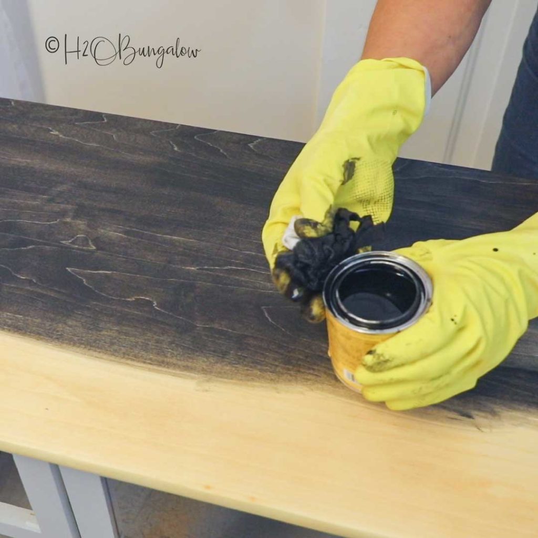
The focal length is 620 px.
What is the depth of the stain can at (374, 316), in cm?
58.7
